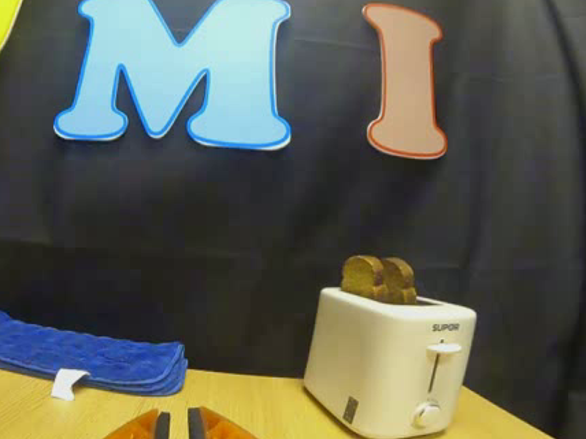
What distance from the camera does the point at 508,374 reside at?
0.64 meters

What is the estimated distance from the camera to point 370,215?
681mm

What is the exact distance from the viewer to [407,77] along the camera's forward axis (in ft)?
2.30

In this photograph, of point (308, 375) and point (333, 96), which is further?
point (333, 96)

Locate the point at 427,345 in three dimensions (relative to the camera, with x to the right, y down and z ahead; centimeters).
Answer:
(14.4, 13.9, 41.0)

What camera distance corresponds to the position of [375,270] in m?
0.51

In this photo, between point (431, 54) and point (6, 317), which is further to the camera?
point (431, 54)

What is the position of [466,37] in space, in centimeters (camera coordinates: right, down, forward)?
(36.7, -39.0, 73.5)

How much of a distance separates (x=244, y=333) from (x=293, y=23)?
22.74 inches

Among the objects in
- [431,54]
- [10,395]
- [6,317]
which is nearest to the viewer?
[10,395]

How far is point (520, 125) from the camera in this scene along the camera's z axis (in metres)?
0.70

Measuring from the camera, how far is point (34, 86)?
0.57 m

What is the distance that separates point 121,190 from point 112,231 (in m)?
0.07

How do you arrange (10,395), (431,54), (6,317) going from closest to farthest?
(10,395)
(6,317)
(431,54)

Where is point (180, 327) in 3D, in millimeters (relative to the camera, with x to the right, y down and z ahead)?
(-167, 189, 628)

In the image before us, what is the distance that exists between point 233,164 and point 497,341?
21.82 inches

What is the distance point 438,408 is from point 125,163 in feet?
1.82

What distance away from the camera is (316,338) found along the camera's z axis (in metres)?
0.58

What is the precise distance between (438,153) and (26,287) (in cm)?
72.4

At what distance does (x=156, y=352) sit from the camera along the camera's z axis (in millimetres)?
579

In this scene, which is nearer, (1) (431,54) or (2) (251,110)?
(2) (251,110)

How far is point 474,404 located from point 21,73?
2.970 ft

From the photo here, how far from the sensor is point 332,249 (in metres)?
0.67
